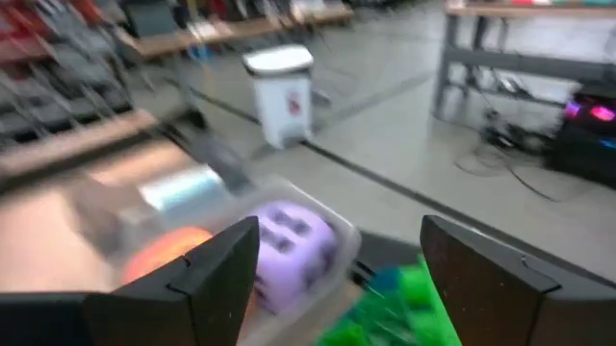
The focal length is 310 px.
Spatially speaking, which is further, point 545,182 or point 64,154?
point 545,182

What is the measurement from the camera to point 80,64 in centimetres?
185.2

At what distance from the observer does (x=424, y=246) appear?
104mm

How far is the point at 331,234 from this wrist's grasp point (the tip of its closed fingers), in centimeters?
19.6

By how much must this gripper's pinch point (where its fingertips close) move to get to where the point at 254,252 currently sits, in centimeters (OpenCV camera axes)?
(-2.7, 0.6, -1.1)

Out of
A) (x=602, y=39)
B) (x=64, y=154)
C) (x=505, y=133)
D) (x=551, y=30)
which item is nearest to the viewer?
(x=64, y=154)

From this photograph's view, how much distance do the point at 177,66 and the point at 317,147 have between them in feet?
4.46

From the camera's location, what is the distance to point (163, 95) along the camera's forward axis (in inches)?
130.32

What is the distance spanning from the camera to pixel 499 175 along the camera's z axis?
1.87 metres

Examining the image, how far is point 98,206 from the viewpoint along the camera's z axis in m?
0.38

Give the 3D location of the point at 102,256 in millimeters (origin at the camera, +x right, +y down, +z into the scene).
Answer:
(-262, 103, 393)

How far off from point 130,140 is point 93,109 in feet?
5.72

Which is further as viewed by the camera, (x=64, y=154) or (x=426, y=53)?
(x=426, y=53)

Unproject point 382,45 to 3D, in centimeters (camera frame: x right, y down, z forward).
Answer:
(106.8, -187.1, 445.8)

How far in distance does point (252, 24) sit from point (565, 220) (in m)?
2.39

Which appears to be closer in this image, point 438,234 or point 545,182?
point 438,234

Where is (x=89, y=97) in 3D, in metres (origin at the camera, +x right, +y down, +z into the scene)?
(-1.389, -0.498, 1.963)

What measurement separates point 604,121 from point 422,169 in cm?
96.5

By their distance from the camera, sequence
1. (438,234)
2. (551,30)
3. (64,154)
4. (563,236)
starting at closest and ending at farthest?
(438,234) < (64,154) < (563,236) < (551,30)

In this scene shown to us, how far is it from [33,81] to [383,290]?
2266 mm

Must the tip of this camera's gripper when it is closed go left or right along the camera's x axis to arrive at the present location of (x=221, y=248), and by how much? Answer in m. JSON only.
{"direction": "left", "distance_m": 0.032}

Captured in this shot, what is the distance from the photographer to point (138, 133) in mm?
649

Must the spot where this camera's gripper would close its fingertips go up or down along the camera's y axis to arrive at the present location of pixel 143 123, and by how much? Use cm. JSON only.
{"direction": "up", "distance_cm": 13.5}

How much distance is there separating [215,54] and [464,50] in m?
3.45

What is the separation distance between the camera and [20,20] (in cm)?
163.7

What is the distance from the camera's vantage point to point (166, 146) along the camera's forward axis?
62.5 cm

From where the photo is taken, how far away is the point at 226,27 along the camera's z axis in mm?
2363
